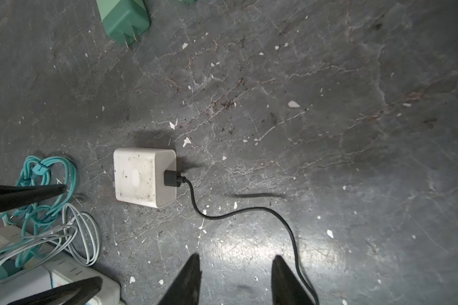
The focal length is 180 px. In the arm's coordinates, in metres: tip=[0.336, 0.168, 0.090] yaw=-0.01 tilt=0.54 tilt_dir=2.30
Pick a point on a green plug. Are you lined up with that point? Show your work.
Green plug: at (125, 20)
Going straight down, the gripper lands at: (266, 211)
Offset right in the picture: about -0.136 m
Offset up in the picture: about 0.172 m
Picture right, in the arm's axes = (cos(yaw), sin(yaw)) = (cos(-0.01), sin(-0.01)) = (1.000, -0.010)
Picture up, in the arm's axes = (-sin(yaw), cos(yaw)) = (0.010, 1.000)
Move = offset right * picture right + offset up * picture up = -0.136 * (1.000, -0.010) + 0.172 * (0.010, 1.000) = (-0.134, 0.173) m
New position = tip + move = (0.336, 0.168) + (-0.134, 0.173) = (0.202, 0.341) m
Length of the move = sqrt((-0.134)^2 + 0.173^2) = 0.219 m
Lined up (within 0.02 m)? 0.219 >= 0.02, so no
